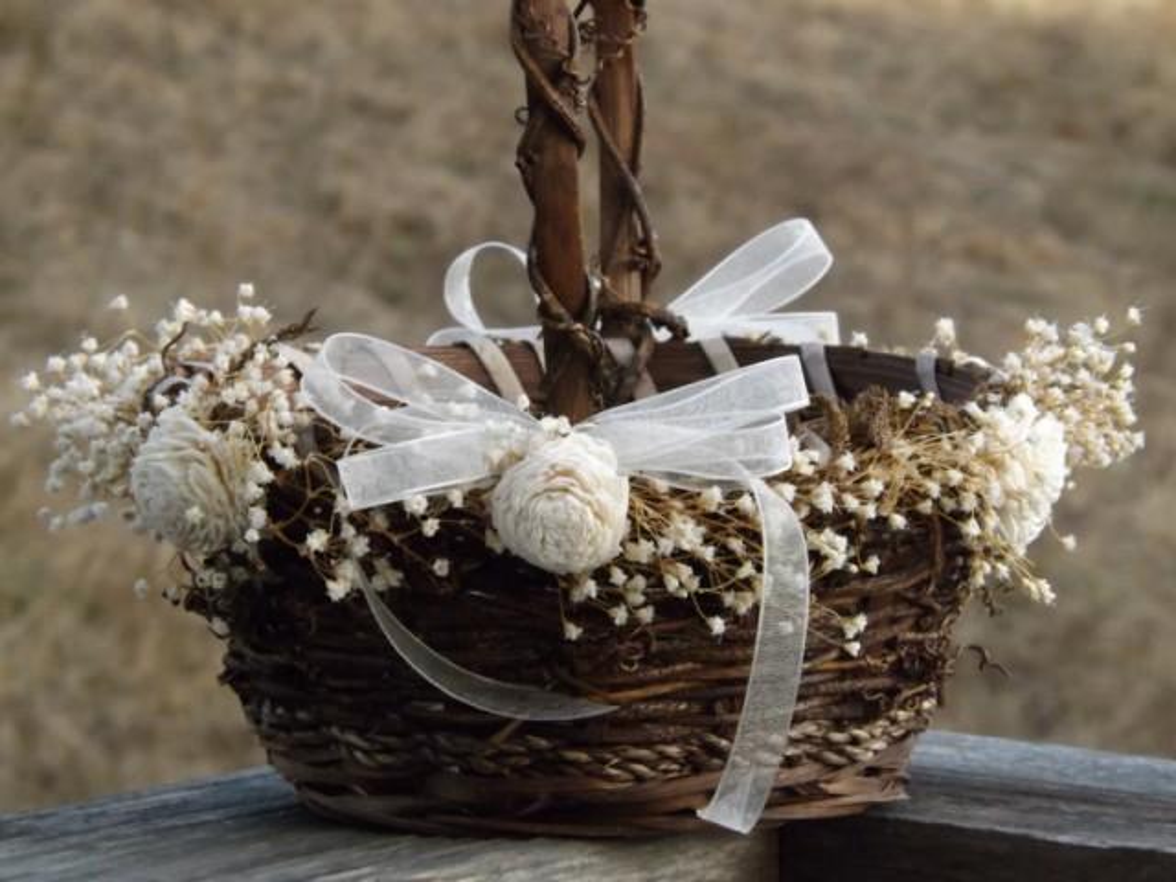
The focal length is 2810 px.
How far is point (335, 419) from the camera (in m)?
0.774
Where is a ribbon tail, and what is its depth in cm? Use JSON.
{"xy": [768, 673], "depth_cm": 76.4}
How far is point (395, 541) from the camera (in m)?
0.745
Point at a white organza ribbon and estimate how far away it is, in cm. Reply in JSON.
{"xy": [644, 441], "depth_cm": 76.2}
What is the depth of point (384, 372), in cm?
83.0
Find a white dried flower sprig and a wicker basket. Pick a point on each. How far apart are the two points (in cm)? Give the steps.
White dried flower sprig: at (171, 423), depth ≈ 77.3 cm
Wicker basket: at (647, 669), depth ≈ 76.5 cm
Offset in the image plane ≈ 14.7 cm
Depth offset = 77.3 - 76.5 = 0.8 cm
Straight-line distance = √(offset in the image plane² + depth offset²) = √(14.7² + 0.8²) = 14.7 cm
